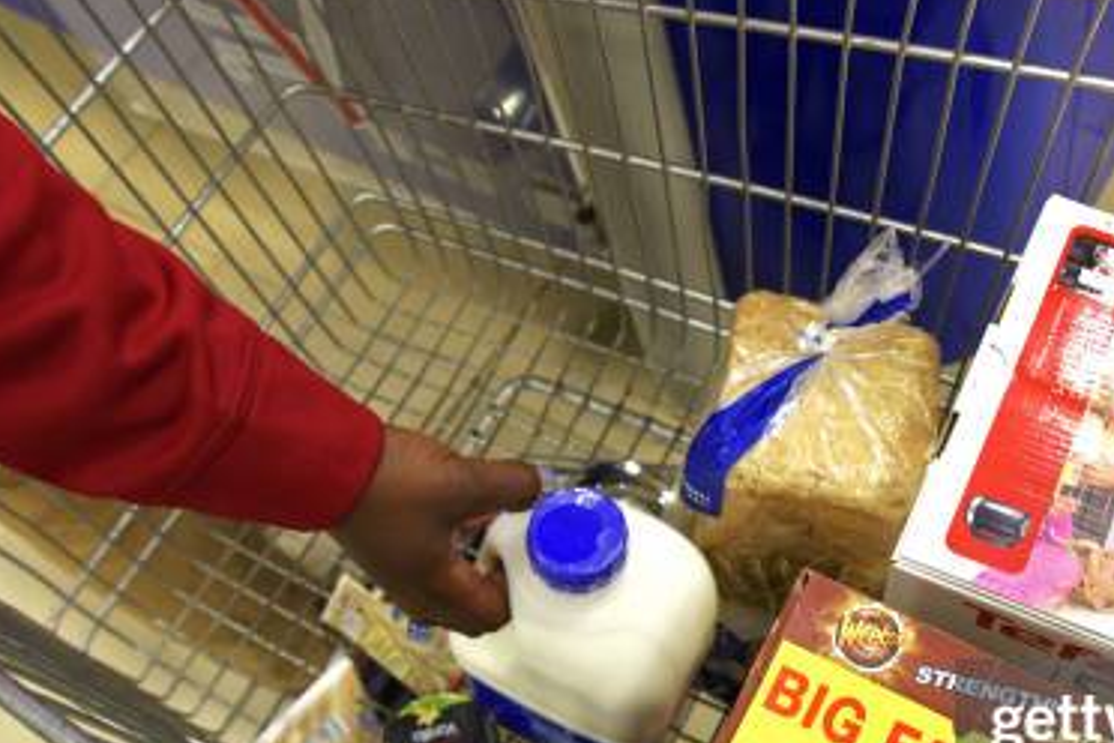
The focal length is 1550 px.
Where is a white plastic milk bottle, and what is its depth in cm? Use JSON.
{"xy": [591, 630], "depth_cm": 83.7}
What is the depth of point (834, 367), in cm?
86.1
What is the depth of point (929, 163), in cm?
97.8
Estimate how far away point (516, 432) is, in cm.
116.3
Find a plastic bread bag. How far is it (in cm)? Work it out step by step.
Pixel: (816, 432)
Edges: (750, 600), (893, 235)
Span in the image = √((893 - 750)² + (600 - 235)²) = 392 px
Real span ≈ 21.6 cm
Depth = focal length · real span / span in the image = 1550 · 21.6 / 392 = 85.4 cm
